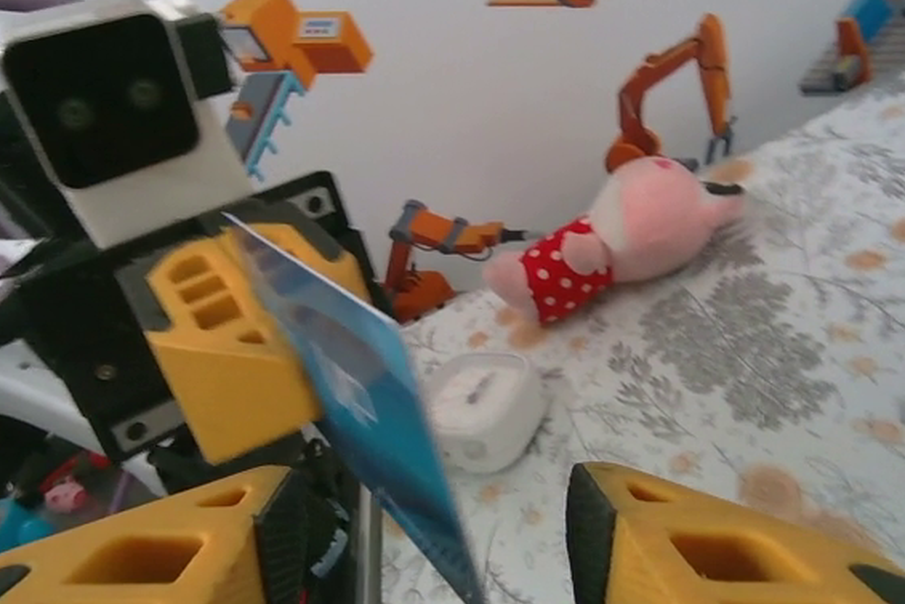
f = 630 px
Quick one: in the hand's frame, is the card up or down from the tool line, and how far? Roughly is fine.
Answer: Up by 2 cm.
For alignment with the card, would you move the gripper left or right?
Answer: Left.
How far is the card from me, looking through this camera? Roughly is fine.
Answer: 9 cm.
